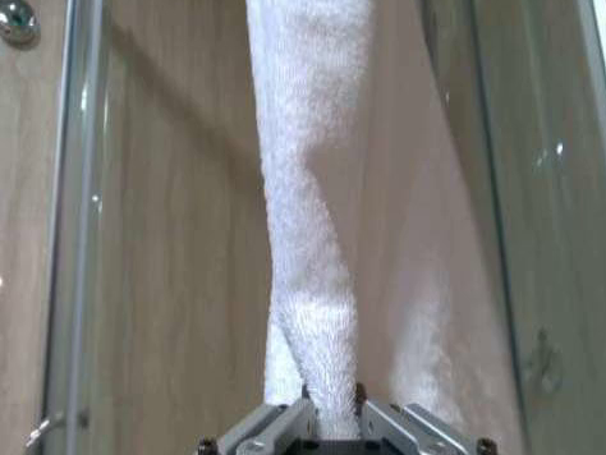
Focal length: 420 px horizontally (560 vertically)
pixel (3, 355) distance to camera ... 35 in.
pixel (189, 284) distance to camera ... 43 in.
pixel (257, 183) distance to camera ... 50 in.
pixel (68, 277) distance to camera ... 23 in.
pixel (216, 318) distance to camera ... 44 in.
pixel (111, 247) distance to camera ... 40 in.
